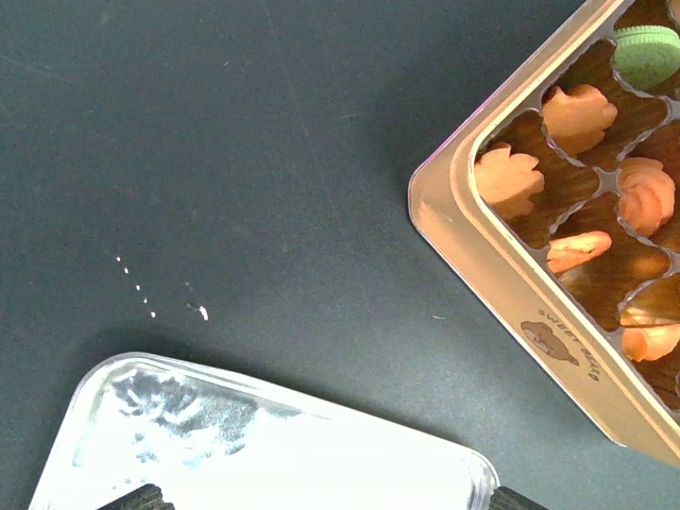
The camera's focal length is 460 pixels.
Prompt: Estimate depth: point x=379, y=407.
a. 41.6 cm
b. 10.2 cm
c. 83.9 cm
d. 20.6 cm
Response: d. 20.6 cm

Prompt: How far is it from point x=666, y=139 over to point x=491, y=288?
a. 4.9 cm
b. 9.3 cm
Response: b. 9.3 cm

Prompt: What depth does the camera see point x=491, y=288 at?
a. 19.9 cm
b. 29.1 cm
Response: a. 19.9 cm

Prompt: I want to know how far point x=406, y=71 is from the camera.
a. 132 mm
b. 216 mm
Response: b. 216 mm

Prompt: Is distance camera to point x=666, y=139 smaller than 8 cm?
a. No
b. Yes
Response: a. No

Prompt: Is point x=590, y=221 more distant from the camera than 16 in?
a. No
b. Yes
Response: a. No

